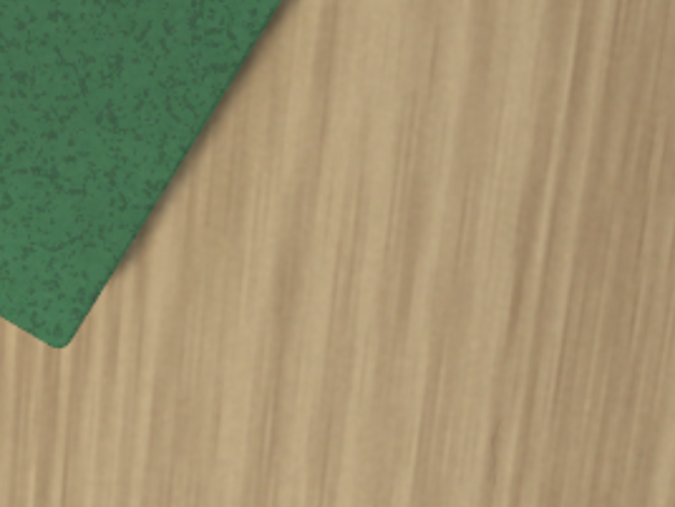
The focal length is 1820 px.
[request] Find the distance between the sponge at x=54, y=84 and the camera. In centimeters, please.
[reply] Estimated at 37.9 centimeters.
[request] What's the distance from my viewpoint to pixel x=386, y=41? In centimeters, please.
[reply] Somewhere near 42.1 centimeters.
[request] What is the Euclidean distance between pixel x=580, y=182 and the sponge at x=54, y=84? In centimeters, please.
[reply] It comes to 12.8 centimeters.
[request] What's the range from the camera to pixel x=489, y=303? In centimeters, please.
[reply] Maybe 43.6 centimeters.
